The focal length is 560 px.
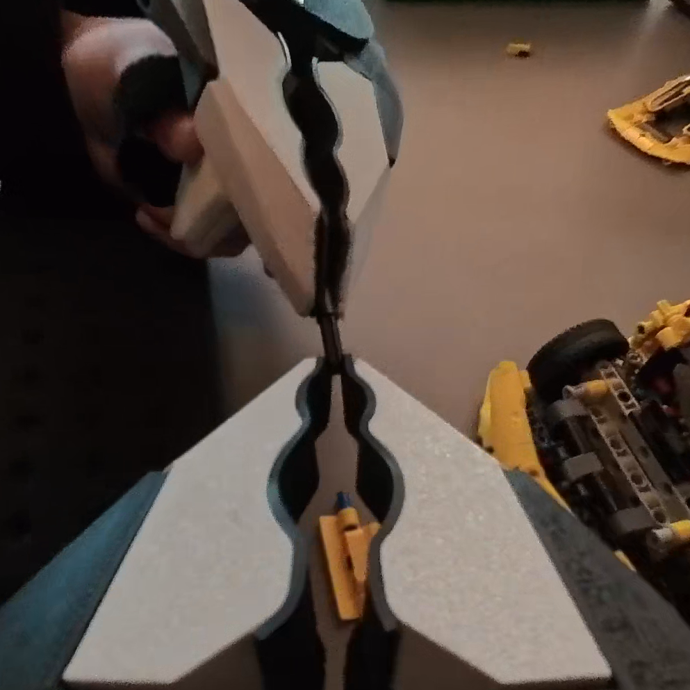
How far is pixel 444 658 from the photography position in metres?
0.061

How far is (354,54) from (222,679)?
0.212 m

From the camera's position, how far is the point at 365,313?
28.8cm

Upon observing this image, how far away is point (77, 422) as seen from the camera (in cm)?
20.9

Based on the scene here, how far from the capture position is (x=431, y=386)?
262 mm

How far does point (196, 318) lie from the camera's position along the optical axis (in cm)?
25.4

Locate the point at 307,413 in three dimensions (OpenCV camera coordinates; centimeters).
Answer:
(-0.8, 1.5, 11.3)

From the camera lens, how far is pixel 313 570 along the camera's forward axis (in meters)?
0.200

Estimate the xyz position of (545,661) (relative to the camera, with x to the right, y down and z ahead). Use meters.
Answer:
(0.024, 0.038, 0.061)

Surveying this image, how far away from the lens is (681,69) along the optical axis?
19.59 inches

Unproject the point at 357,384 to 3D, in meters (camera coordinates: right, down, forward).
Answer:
(0.003, 0.010, 0.123)

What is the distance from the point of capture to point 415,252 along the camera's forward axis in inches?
12.66

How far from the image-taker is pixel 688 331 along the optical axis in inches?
8.87
